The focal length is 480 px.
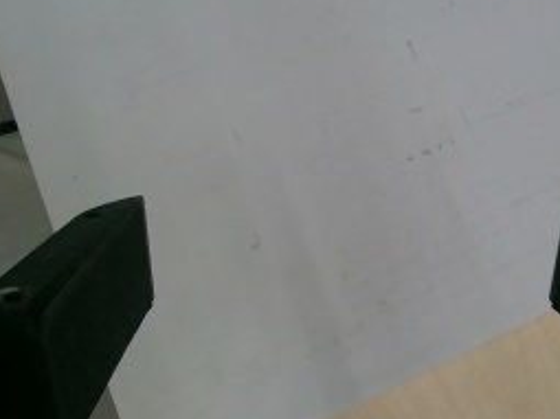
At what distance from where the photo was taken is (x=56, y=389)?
0.223ft

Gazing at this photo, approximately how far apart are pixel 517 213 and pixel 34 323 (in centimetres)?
28.4

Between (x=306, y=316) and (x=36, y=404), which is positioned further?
(x=306, y=316)

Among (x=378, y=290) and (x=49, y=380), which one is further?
(x=378, y=290)

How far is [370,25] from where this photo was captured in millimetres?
298

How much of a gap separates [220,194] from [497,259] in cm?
16.9

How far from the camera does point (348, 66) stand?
0.960 feet

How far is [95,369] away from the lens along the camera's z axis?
78 millimetres

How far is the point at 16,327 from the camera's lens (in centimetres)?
6.4

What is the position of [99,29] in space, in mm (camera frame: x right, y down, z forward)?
(-107, -108, 287)

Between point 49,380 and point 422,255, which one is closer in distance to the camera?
point 49,380

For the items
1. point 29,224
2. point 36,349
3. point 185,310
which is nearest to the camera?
point 36,349

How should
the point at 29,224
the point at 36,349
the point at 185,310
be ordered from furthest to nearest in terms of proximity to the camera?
the point at 29,224 > the point at 185,310 > the point at 36,349

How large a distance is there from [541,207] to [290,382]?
0.184 m

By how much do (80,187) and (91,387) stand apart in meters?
0.217

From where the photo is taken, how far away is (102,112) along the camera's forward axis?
28.0cm

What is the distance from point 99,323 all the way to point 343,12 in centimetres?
27.1

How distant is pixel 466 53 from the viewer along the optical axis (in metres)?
0.299

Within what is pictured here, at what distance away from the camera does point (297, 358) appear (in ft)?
0.874

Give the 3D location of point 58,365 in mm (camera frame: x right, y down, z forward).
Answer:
(-30, 21, 68)

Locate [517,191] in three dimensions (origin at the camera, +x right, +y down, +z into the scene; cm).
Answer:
(14.7, -1.1, 28.7)

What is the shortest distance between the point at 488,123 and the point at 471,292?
0.106 metres

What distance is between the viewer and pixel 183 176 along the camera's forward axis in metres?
0.277
